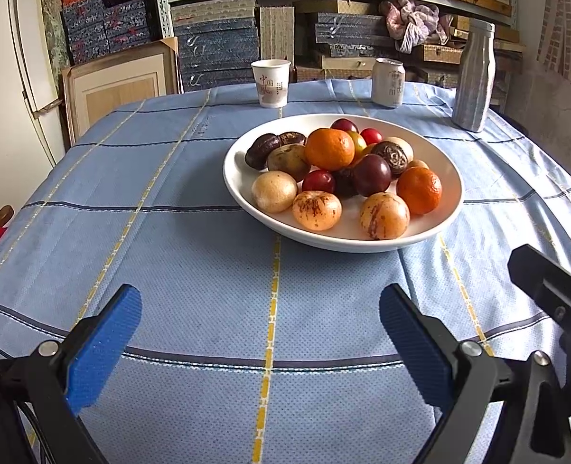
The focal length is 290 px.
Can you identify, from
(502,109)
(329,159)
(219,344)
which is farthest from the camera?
(502,109)

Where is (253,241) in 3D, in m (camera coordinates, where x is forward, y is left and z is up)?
(0.262, 0.029, -0.009)

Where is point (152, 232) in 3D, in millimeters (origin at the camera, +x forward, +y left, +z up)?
(270, 132, -3)

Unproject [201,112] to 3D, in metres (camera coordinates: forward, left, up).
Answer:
(0.501, 0.157, 0.224)

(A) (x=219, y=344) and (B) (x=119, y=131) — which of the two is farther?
(B) (x=119, y=131)

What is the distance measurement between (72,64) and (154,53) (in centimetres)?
59.1

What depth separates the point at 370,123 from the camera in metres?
0.377

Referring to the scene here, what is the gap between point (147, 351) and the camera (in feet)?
0.592

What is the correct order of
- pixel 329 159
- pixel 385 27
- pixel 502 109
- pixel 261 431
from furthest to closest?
pixel 502 109
pixel 385 27
pixel 329 159
pixel 261 431

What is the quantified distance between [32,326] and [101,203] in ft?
0.578

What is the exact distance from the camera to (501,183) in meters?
0.322

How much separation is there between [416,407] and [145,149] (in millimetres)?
460

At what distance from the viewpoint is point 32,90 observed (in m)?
0.865

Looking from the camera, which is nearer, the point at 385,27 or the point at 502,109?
the point at 385,27

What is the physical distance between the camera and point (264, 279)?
232 mm

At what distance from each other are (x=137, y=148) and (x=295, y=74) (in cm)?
109.7

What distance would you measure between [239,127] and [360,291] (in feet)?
1.104

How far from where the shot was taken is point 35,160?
3.222ft

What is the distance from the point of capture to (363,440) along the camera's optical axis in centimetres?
13.8

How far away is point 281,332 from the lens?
0.646ft

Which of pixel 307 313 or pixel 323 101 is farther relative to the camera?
pixel 323 101

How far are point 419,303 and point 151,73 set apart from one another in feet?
4.458

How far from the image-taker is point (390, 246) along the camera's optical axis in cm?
20.5
